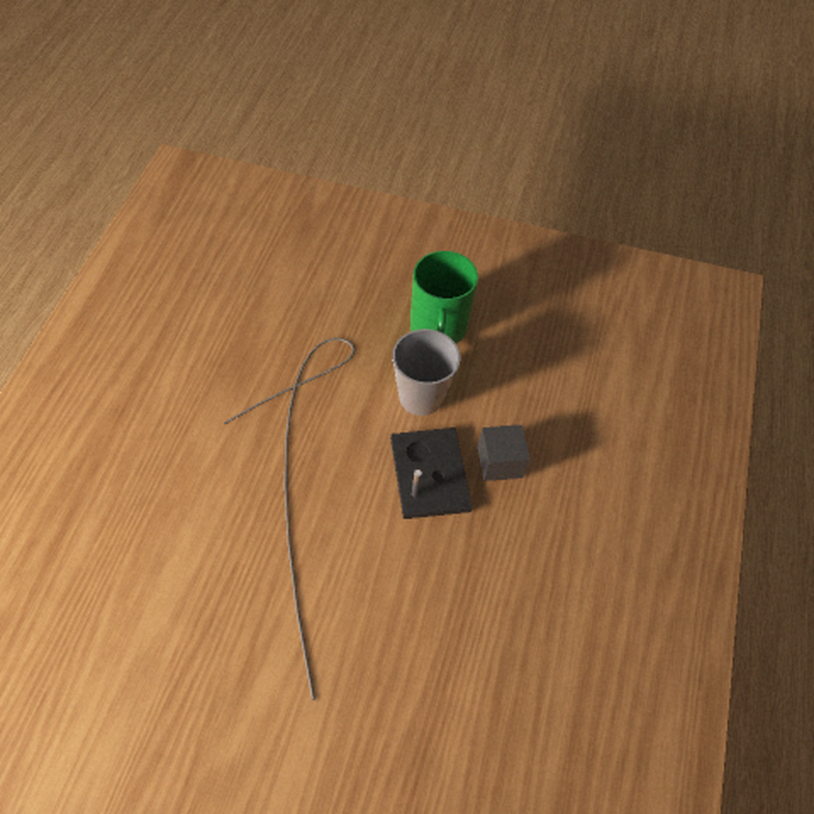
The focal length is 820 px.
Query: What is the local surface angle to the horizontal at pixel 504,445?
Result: 0 degrees
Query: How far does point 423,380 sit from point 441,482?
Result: 16 centimeters
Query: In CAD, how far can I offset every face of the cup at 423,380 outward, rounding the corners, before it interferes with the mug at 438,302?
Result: 1 centimeter
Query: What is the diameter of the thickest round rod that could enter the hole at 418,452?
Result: 3 centimeters
